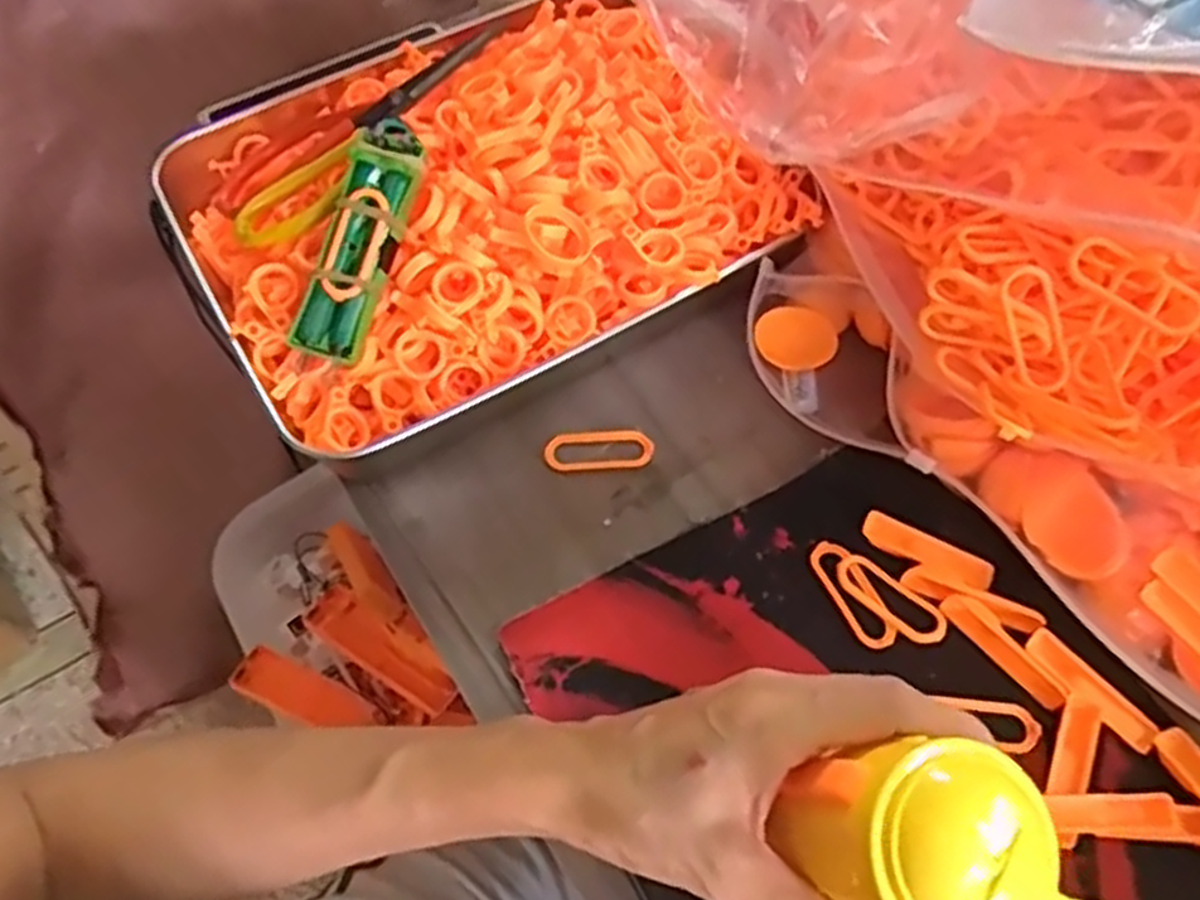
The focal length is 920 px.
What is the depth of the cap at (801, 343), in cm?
49.5
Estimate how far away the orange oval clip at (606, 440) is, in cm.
47.3
